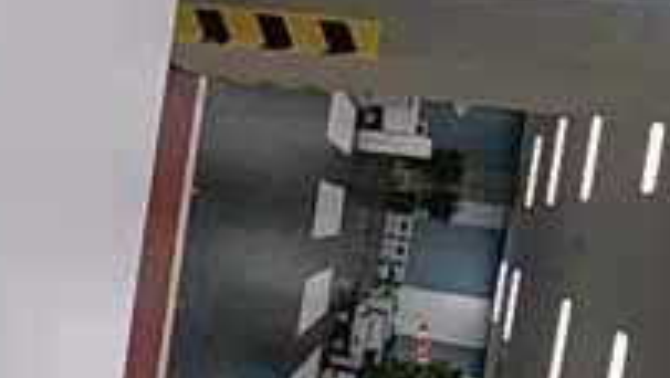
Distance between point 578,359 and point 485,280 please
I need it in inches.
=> 241.0 inches
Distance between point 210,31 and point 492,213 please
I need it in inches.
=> 480.6 inches
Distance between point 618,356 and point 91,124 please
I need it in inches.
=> 249.9 inches
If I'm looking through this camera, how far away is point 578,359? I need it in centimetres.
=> 769.2 centimetres
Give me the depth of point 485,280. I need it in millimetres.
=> 13807 millimetres
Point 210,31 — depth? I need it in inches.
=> 85.3 inches
